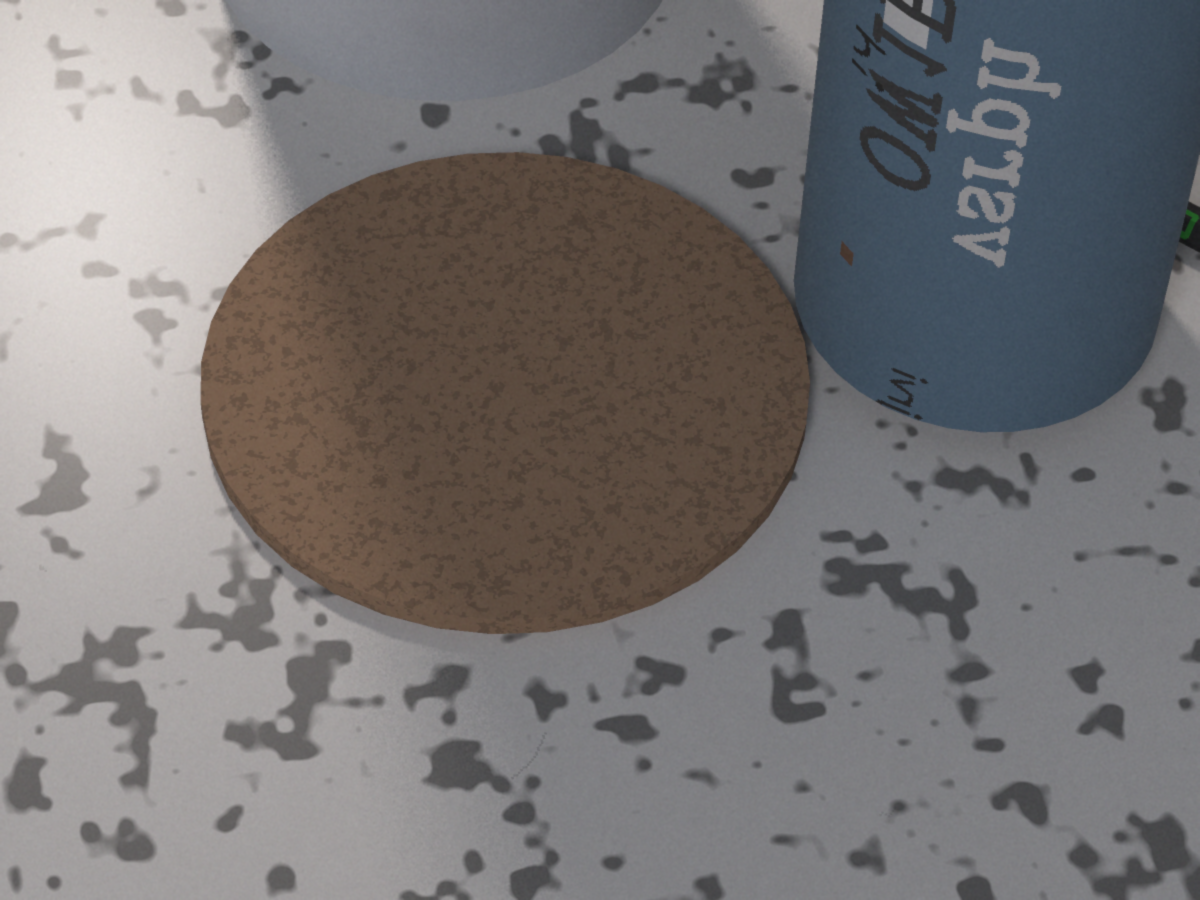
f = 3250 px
From the camera's point of view, is the coaster at (504, 392) more than 1000 mm away? Return a boolean. False
Tell me if the point at (775, 202) is beyond 400 mm from the camera. Return a boolean. True
Tell me the distance from the viewpoint to the point at (1098, 505). I need it in millimetres. No need to be exact. 526 mm.
